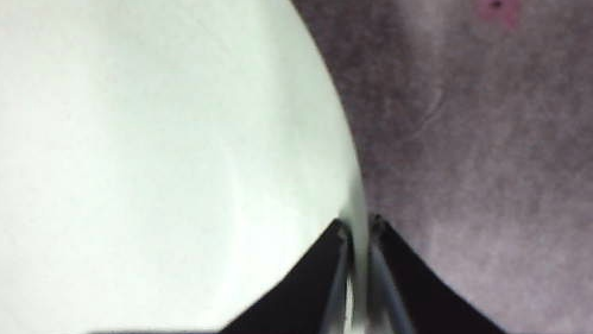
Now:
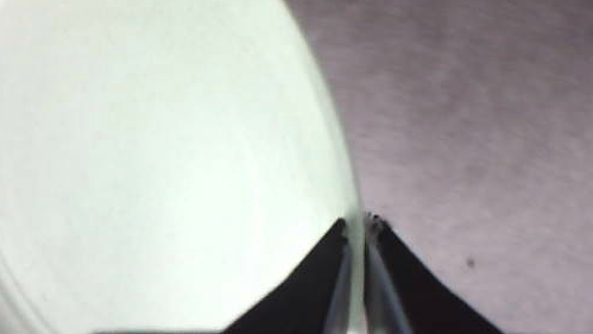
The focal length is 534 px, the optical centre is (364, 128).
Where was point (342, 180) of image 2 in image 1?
moved
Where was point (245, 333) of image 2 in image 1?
on the gripper
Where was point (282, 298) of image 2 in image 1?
on the gripper
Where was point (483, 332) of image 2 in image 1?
on the gripper
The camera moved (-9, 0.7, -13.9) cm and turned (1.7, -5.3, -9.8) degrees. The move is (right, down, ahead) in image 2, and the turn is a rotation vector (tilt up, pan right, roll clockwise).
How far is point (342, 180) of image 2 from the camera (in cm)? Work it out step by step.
In image 1: it moved, so can't triangulate
Depth by eye ≈ 14.0 cm
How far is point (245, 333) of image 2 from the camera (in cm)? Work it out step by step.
In image 1: it moves with the camera, so can't triangulate
Depth by eye ≈ 7.8 cm
